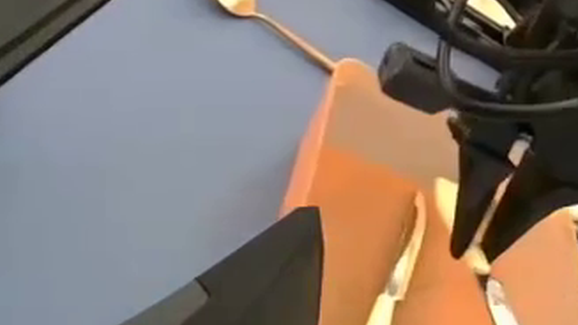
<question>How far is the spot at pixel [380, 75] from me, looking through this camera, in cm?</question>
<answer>27.7 centimeters</answer>
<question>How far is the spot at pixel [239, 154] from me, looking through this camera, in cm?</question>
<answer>37.4 centimeters</answer>
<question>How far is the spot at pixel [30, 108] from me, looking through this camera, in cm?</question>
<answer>33.4 centimeters</answer>
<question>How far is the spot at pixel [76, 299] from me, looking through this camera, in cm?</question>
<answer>27.8 centimeters</answer>
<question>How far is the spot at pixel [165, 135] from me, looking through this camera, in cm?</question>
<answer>35.9 centimeters</answer>
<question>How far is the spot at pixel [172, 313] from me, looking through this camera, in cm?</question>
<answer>7.2 centimeters</answer>
